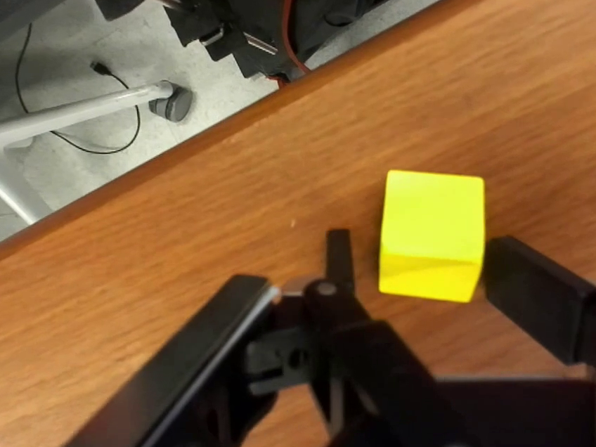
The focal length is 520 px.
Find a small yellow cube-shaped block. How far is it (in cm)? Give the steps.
Position in the image: (431, 228)
Edge pixels: (427, 297), (438, 173)
Apparent size = sqrt((438 - 427)^2 + (297 - 173)^2) = 124 px
Actual size ≈ 3.9 cm
Distance = focal length * actual size / apparent size = 520 * 3.9 / 124 = 16.4 cm
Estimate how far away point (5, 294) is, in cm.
19.5
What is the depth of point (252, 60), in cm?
82.3
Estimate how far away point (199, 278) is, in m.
0.181
